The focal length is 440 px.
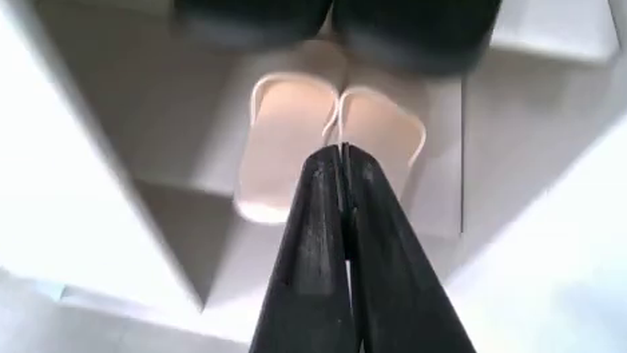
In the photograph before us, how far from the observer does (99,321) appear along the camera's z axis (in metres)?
0.752

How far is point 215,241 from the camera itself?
659 mm

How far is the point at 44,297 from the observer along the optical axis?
75.6cm

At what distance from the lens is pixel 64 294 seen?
0.749 m

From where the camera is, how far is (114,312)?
0.758 meters

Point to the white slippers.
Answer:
(332, 131)

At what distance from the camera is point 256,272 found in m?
0.640
